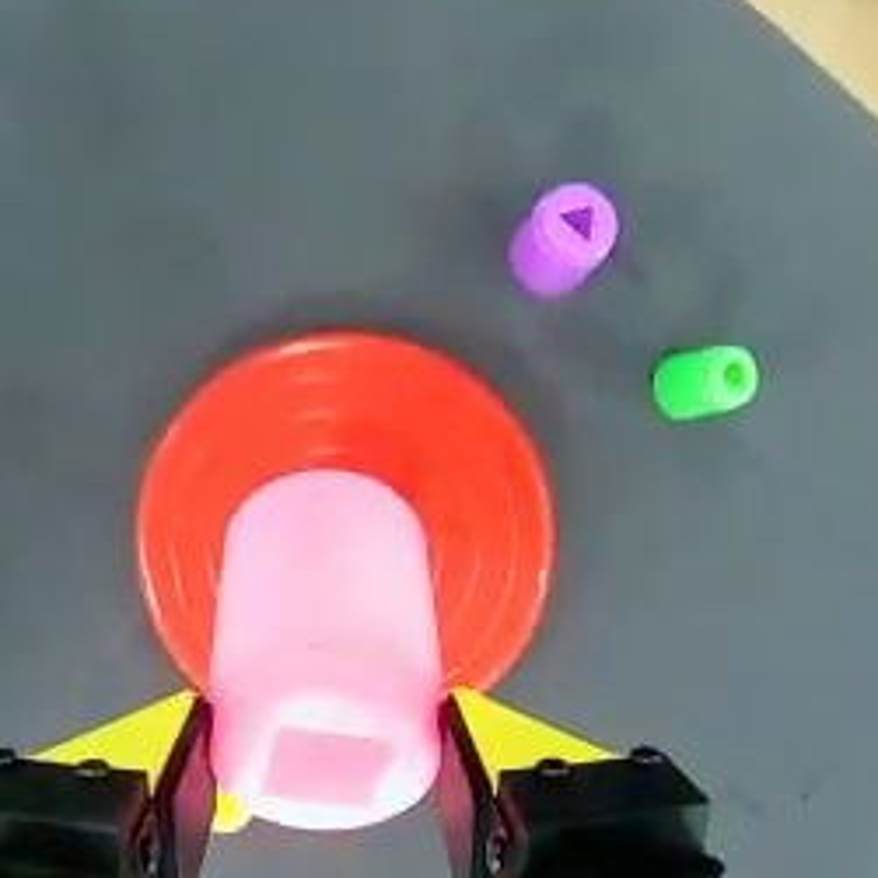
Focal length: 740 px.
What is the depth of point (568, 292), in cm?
30.9
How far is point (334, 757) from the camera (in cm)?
9.3
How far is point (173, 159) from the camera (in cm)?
31.8
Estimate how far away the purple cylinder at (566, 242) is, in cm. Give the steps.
True span: about 3.1 cm
Opposite edges: (533, 209), (592, 269)
Span in the image = sqrt((592 - 533)^2 + (269 - 209)^2) = 84 px
Distance = focal length * true span / span in the image = 740 * 3.1 / 84 = 27.3 cm
